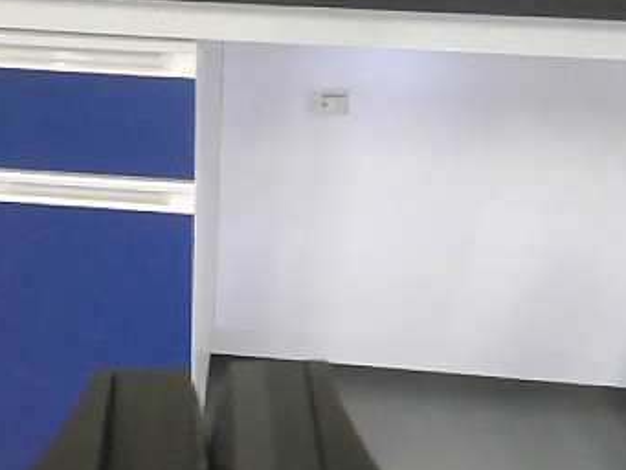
Query: Report the depth value at point 467,162. (in millimeters)
Result: 1221
Query: Depth estimate for point 173,469, please. (in millimeters)
Result: 92
Query: Is point 177,346 nearer the camera than point 555,50, or is it the reverse?
Result: point 555,50
Query: Need the farther of point 557,430 and point 483,43 from the camera.
Result: point 557,430
Query: Camera distance of point 55,15 (millimeters)?
Result: 772
Query: What distance is there between point 557,430 and point 555,50 (millimeters)?
Result: 707
